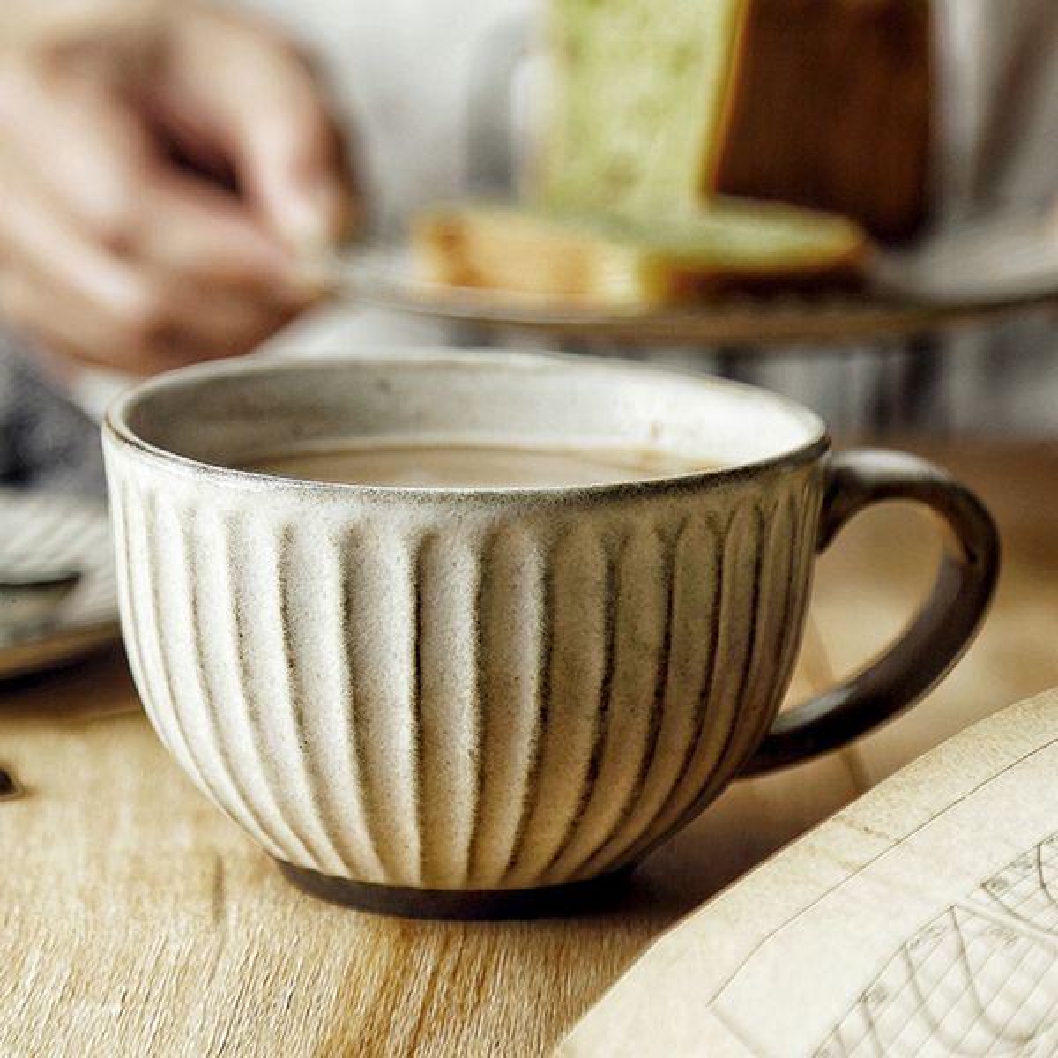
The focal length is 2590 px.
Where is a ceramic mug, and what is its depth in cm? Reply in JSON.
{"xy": [492, 612], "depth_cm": 35.3}
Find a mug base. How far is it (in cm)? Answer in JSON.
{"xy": [462, 898], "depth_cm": 38.8}
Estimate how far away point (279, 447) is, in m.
0.417
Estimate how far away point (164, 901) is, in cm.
40.0
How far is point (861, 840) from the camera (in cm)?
35.8
